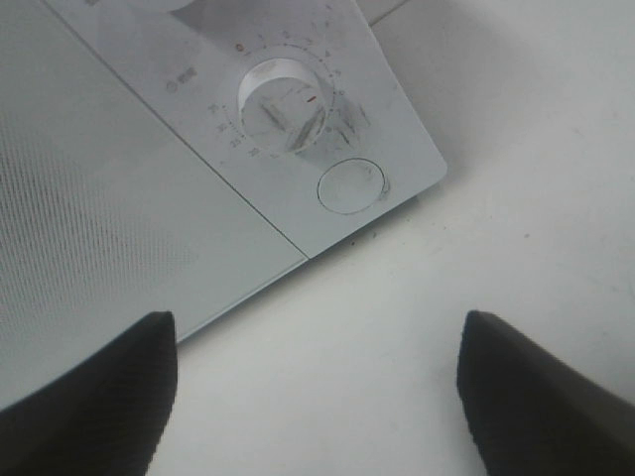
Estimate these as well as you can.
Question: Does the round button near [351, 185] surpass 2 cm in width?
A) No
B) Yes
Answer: B

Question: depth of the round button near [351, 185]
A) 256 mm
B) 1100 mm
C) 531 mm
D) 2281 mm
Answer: A

